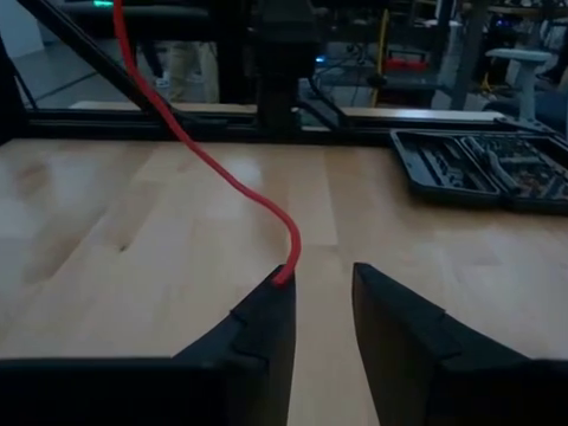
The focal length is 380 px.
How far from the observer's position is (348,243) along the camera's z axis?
1.064 feet

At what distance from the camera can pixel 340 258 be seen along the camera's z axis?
0.30 m

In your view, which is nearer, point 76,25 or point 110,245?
point 110,245

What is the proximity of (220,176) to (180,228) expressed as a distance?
0.11m

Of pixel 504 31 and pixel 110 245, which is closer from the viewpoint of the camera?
pixel 110 245

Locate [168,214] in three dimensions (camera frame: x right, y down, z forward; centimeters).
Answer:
(-10.7, 0.2, 35.6)

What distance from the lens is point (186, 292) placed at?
26.9 centimetres

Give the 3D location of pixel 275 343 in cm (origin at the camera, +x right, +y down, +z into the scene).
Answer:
(-0.1, 2.2, 6.3)

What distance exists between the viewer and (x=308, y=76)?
0.48 m

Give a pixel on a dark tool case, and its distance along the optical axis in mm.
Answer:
[492, 166], 409 mm

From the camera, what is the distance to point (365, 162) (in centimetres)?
46.8

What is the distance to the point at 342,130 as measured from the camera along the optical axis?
0.51 metres

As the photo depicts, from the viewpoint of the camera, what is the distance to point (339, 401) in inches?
7.90

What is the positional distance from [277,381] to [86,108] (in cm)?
65.4

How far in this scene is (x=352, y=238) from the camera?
330 mm

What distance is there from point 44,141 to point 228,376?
0.57 m

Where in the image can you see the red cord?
(214, 163)

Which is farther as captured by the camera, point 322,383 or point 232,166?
point 232,166

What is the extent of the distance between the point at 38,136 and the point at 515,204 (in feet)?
1.91
